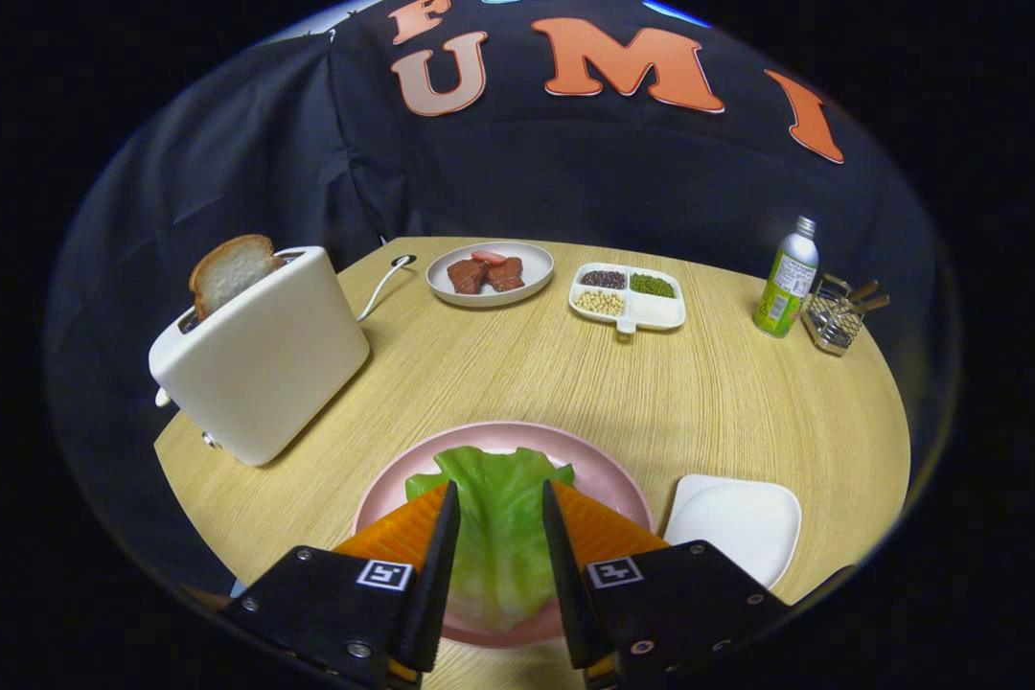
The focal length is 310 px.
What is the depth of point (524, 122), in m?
0.517
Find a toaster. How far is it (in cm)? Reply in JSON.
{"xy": [251, 365], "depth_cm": 21.1}
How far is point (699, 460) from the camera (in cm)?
21.9
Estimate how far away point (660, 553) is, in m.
0.063
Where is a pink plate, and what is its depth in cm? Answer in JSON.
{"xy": [605, 482], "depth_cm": 20.3}
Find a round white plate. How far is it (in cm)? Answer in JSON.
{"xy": [537, 260], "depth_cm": 51.4}
